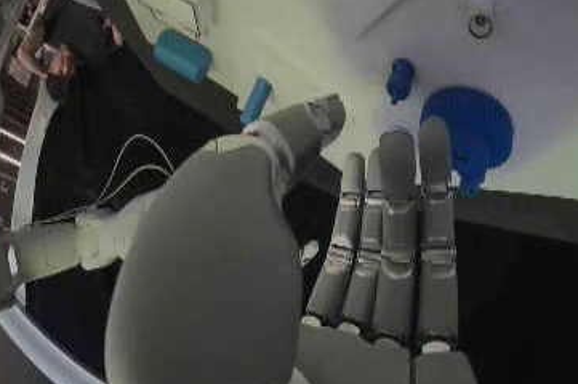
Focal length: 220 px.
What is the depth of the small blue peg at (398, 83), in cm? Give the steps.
Actual span ≈ 2.0 cm
Edges: (395, 102), (404, 60)
Span in the image = √((404 - 395)² + (102 - 60)²) = 43 px
Depth = focal length · actual span / span in the image = 220 · 2.0 / 43 = 10.2 cm
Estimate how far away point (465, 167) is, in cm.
11.4
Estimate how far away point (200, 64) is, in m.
0.197
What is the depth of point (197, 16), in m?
0.122
